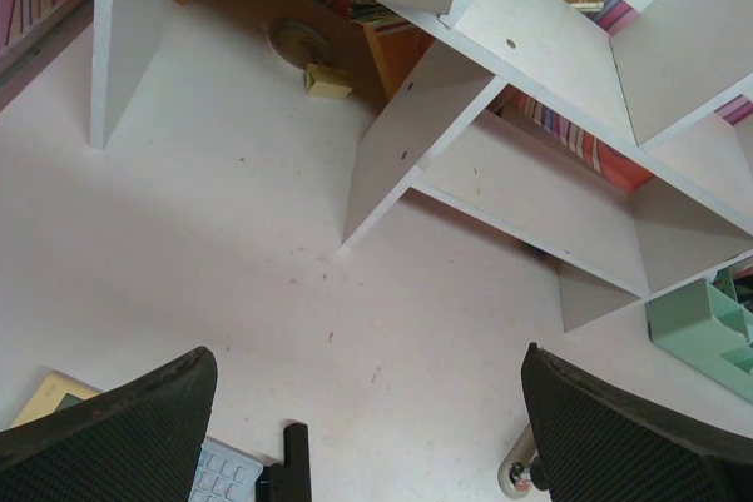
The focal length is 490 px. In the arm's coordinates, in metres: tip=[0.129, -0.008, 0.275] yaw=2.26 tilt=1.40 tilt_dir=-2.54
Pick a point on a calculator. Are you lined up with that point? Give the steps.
Calculator: pixel (227, 473)
Where the gripper would land if lowered straight down: (193, 479)
Offset right in the picture ≈ 0.020 m
Offset up in the picture ≈ 0.003 m
Picture right, in the arm's axes = (cos(yaw), sin(yaw)) = (cos(2.26), sin(2.26)) = (-0.636, 0.772)
Picture up, in the arm's axes = (-sin(yaw), cos(yaw)) = (-0.772, -0.636)
Move = offset right × picture right + offset up × picture up = 0.020 × (-0.636, 0.772) + 0.003 × (-0.772, -0.636) = (-0.015, 0.014) m
New position = tip + move = (0.129, -0.008) + (-0.015, 0.014) = (0.114, 0.006) m
Distance to move = √((-0.015)² + 0.014²) = 0.021 m
Lined up (within 0.02 m)? 0.021 ≥ 0.02, so no
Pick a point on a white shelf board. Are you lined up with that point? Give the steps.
White shelf board: pixel (500, 175)
Where the gripper would land if lowered straight down: (193, 479)
Offset right in the picture ≈ 0.221 m
Offset up in the picture ≈ 0.284 m
Picture right, in the arm's axes = (cos(yaw), sin(yaw)) = (cos(2.26), sin(2.26)) = (-0.636, 0.772)
Picture up, in the arm's axes = (-sin(yaw), cos(yaw)) = (-0.772, -0.636)
Move = offset right × picture right + offset up × picture up = 0.221 × (-0.636, 0.772) + 0.284 × (-0.772, -0.636) = (-0.360, -0.010) m
New position = tip + move = (0.129, -0.008) + (-0.360, -0.010) = (-0.231, -0.018) m
Distance to move = √((-0.360)² + (-0.010)²) = 0.360 m
Lined up (within 0.02 m)? 0.360 ≥ 0.02, so no
